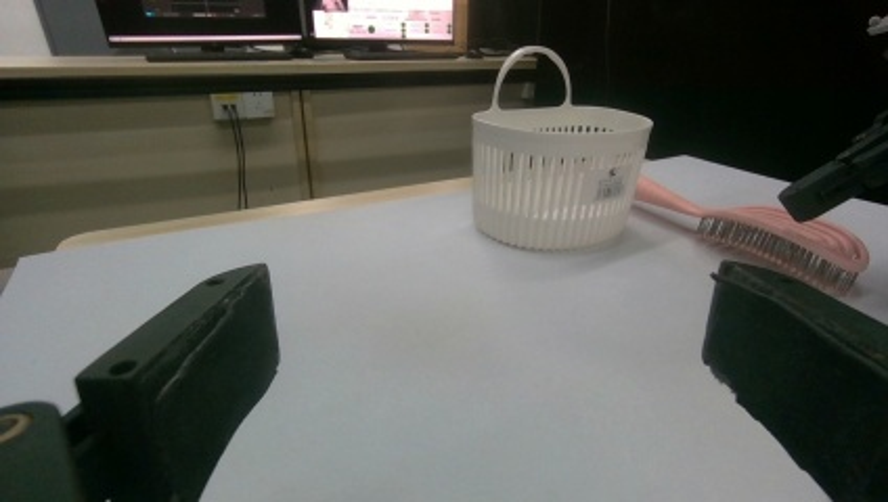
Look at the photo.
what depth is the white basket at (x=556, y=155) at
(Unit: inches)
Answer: 13.3 in
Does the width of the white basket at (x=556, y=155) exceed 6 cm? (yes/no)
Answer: Yes
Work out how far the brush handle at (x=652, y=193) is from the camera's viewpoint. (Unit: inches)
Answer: 17.6 in
